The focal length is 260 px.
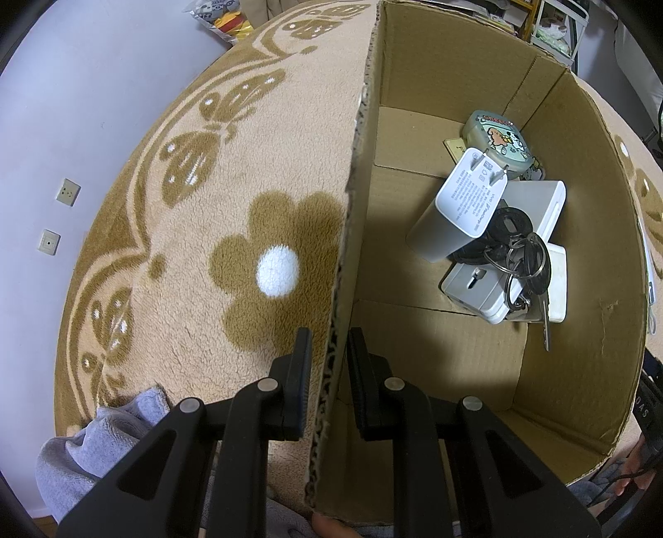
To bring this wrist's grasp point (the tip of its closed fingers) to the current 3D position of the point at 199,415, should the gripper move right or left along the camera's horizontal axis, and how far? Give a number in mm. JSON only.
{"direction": "left", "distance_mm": 38}

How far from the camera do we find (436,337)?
5.84 inches

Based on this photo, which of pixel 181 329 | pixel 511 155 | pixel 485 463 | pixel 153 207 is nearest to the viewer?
pixel 485 463

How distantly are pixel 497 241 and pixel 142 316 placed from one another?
0.267 metres

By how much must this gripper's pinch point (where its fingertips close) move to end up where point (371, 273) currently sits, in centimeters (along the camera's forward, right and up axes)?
(3.0, 2.7, 3.3)

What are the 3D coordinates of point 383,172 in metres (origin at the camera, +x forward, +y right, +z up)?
(0.174, 0.040, 0.071)

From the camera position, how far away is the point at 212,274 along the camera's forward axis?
0.589ft

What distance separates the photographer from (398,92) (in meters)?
0.165

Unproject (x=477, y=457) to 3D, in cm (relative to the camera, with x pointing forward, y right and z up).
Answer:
(4.4, 3.9, -4.9)

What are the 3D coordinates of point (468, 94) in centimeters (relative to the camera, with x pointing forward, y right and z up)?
(14.1, 10.8, 13.6)

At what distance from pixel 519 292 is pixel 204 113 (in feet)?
1.129

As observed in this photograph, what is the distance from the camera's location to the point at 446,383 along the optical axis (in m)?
0.142

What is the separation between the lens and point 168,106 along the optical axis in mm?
274

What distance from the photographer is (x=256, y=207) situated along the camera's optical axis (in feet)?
0.613

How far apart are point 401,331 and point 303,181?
0.128 m

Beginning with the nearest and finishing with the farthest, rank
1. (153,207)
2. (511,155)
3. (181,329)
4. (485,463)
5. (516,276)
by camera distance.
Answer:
1. (485,463)
2. (516,276)
3. (511,155)
4. (181,329)
5. (153,207)

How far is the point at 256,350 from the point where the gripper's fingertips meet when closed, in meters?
0.063

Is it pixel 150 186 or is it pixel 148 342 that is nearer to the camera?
pixel 148 342

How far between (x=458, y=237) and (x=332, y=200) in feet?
0.320

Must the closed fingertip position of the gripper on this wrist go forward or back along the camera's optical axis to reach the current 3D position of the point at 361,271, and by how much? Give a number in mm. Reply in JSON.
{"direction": "forward", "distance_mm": 30}

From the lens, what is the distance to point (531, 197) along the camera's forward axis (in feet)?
0.381

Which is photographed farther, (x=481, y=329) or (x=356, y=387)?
(x=481, y=329)

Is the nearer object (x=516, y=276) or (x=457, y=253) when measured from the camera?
(x=516, y=276)

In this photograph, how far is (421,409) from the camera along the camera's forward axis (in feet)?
0.210

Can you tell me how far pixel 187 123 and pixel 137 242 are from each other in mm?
153

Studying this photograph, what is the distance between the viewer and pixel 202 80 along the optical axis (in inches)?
10.42

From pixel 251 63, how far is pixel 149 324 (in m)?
0.341
